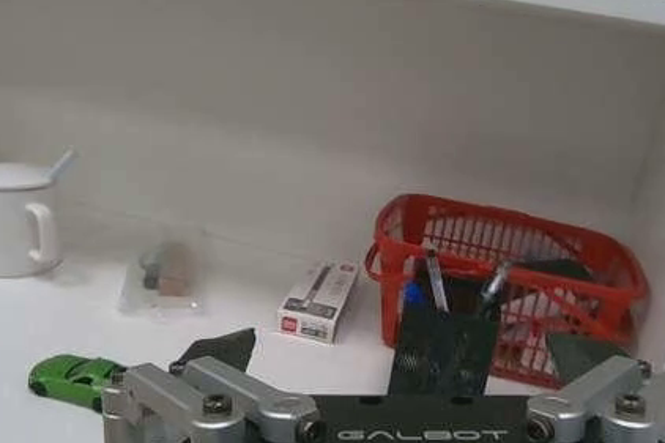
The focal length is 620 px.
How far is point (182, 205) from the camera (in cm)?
79.4
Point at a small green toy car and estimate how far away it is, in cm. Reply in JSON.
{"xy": [68, 377], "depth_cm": 45.2}
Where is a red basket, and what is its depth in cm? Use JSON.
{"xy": [475, 238], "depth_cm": 70.7}
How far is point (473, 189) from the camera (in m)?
0.705
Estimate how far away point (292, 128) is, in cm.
73.3
